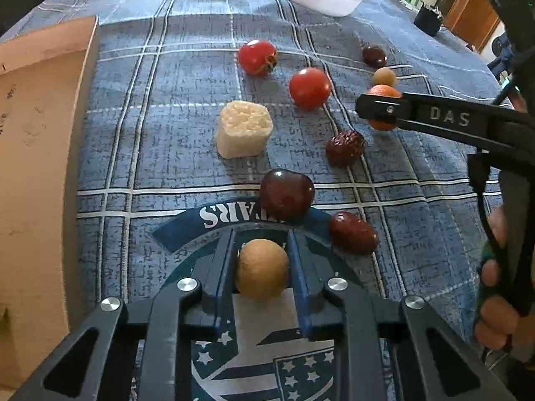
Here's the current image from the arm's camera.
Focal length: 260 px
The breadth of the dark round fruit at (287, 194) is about 2.9 centimeters.
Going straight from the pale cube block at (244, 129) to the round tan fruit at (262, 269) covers 7.6 centimeters.
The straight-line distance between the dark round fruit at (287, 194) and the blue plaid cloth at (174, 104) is 10.8 centimeters.
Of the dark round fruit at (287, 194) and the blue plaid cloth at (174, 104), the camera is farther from the blue plaid cloth.
